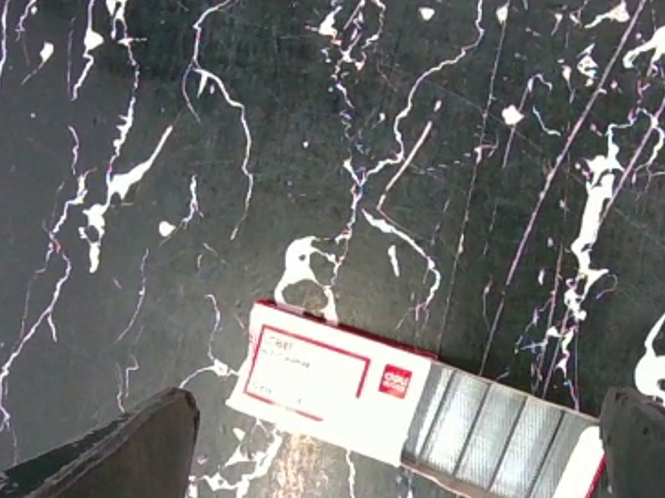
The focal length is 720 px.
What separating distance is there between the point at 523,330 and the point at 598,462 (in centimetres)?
5.0

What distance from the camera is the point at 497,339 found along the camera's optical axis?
243mm

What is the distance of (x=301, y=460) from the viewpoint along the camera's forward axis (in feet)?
0.852

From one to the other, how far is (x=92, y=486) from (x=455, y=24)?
8.22 inches

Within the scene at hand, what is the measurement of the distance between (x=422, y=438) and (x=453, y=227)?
74 mm

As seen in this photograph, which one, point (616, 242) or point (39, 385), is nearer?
point (616, 242)

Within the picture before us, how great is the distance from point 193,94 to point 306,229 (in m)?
0.070

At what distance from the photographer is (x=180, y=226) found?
28.4 centimetres

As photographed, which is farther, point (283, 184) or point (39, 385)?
point (39, 385)

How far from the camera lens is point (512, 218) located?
0.246 m

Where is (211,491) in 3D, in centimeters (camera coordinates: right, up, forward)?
(-4.5, -9.2, 26.9)

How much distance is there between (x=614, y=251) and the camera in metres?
0.234

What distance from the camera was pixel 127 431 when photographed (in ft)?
0.388

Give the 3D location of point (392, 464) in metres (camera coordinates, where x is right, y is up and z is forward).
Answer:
(0.021, -0.073, 0.238)

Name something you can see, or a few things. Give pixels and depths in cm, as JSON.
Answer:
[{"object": "red-and-white staple box", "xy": [334, 379], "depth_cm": 24.7}]

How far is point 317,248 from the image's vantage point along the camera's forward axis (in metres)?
0.266

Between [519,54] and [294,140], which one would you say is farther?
[294,140]

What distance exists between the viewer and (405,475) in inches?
9.75
